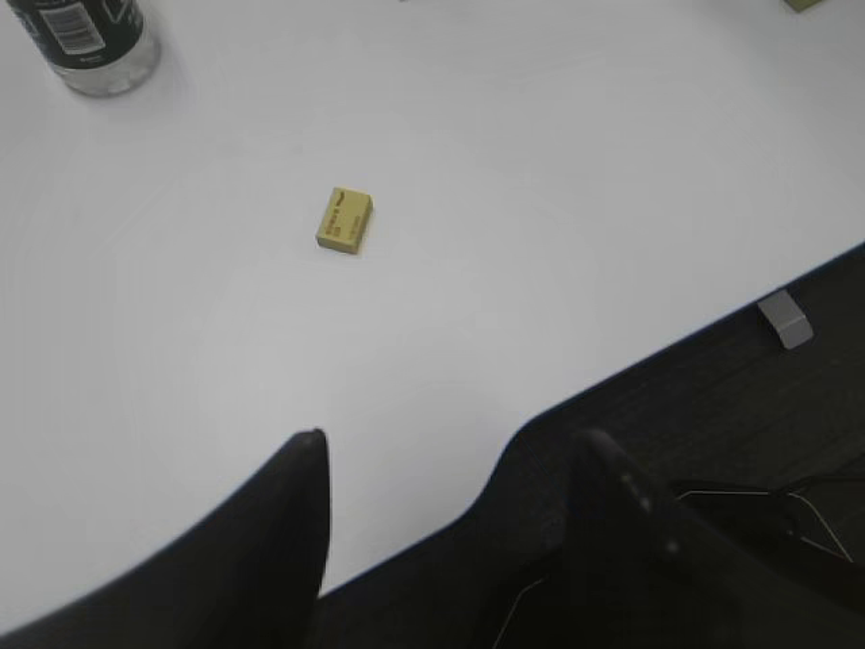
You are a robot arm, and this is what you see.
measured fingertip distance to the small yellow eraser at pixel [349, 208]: 25.1 cm
